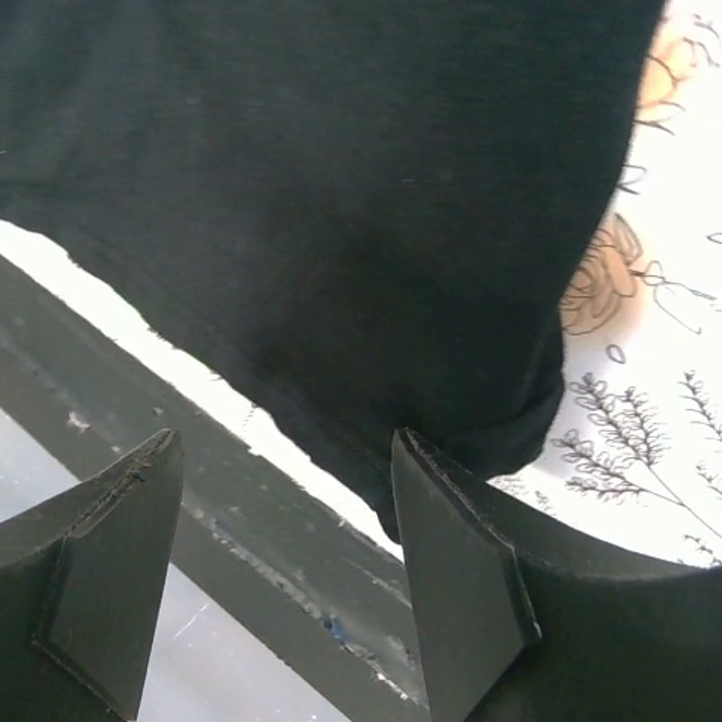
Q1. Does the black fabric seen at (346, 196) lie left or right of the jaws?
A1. Right.

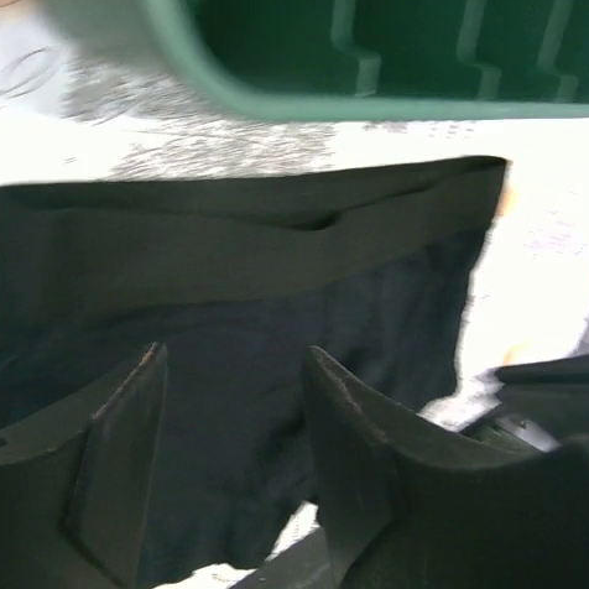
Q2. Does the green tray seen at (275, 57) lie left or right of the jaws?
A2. Right.

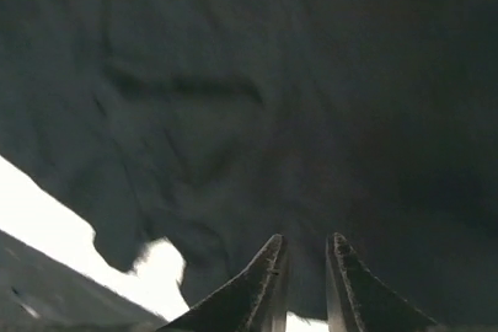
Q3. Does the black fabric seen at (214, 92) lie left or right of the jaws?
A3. Left.

